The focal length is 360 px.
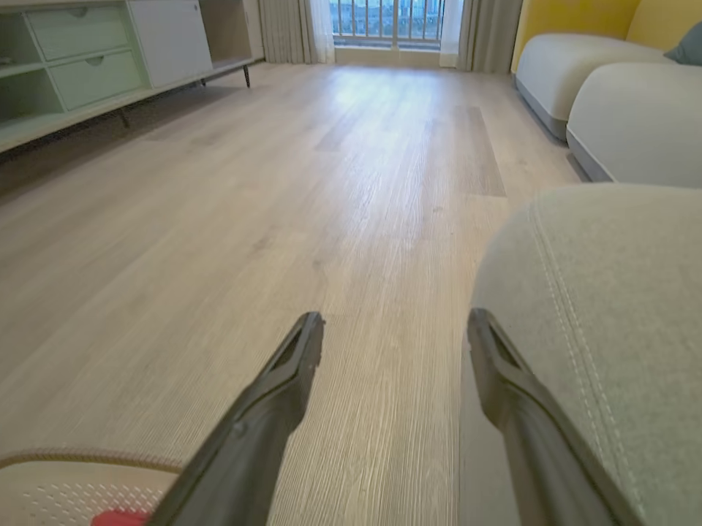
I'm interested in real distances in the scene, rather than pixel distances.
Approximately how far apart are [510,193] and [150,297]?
3.276 feet

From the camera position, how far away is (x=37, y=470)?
342 mm

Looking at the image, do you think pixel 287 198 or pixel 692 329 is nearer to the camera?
pixel 692 329

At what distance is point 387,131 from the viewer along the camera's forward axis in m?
1.64

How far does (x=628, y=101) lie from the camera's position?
2.891 ft

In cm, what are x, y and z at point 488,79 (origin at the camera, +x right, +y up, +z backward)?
(105.1, 141.3, -269.0)

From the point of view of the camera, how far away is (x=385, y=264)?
0.83 meters

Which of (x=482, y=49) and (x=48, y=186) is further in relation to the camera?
(x=482, y=49)

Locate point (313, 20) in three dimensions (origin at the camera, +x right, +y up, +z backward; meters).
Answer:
(-0.315, 2.048, -3.104)

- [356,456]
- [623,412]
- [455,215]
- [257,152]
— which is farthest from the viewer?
[257,152]

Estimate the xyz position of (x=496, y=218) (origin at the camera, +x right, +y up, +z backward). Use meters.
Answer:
(0.403, 0.123, -0.974)

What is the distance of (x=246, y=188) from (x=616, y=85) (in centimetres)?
115.1

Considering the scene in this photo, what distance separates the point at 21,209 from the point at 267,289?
88.7cm

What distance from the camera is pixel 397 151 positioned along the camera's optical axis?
142.4 cm

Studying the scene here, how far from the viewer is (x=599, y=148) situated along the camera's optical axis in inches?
39.85

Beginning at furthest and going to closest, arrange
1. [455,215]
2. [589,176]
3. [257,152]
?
[257,152] → [589,176] → [455,215]

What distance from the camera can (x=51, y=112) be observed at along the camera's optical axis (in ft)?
4.16

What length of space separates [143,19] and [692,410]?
1.93m

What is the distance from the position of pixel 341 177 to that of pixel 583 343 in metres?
1.11

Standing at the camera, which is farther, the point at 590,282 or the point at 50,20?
the point at 50,20

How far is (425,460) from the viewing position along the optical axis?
47.4 centimetres

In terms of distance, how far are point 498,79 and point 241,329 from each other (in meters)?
2.85

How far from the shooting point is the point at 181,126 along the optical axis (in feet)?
5.79
